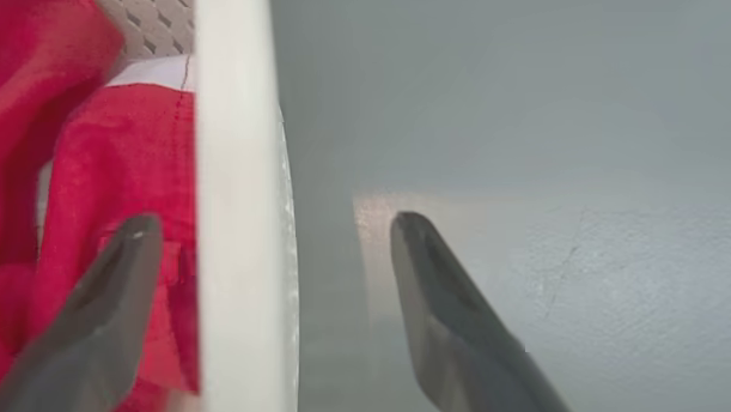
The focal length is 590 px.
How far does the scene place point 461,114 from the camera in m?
0.228

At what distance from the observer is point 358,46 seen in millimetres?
235

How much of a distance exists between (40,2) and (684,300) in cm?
22.5

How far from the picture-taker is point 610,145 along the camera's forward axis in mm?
221

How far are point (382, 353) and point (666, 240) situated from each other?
10.7 centimetres

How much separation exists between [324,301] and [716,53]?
164 millimetres

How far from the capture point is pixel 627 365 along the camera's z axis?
21.2 centimetres

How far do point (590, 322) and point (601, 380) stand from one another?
2.0 centimetres

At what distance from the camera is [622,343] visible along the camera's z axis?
0.213 meters

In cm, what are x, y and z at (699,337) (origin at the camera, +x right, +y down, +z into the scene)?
(11.1, 4.4, 21.0)

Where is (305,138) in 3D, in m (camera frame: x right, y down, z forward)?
(-0.024, -0.027, 0.233)

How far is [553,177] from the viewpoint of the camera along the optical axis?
22.2 centimetres

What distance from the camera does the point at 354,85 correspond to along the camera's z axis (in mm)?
233

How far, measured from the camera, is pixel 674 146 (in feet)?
0.716

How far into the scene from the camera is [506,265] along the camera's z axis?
220 mm

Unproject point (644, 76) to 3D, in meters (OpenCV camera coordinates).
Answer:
(0.098, -0.046, 0.223)

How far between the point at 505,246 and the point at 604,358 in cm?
5.1

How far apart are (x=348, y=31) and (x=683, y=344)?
6.47 inches
